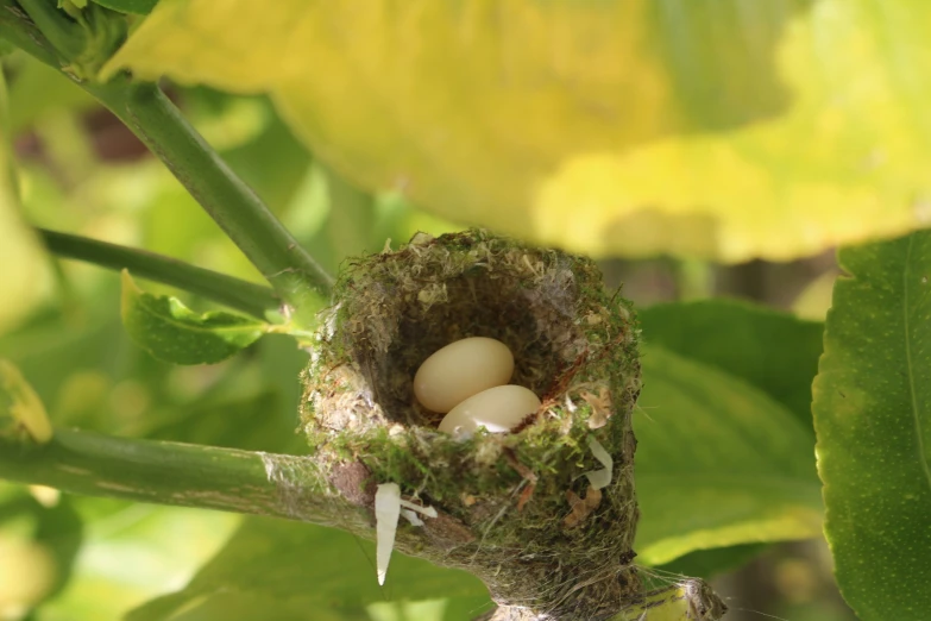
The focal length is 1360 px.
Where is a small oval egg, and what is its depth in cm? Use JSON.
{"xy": [492, 409], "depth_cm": 18.5}
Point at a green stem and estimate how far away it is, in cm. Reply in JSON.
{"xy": [164, 271], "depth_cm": 17.1}
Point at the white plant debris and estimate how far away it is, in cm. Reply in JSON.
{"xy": [385, 525], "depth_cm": 15.0}
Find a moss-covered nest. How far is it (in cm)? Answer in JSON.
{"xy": [488, 474], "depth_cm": 15.4}
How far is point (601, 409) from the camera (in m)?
0.155
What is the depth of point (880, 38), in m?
0.120
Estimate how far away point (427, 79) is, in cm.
12.2
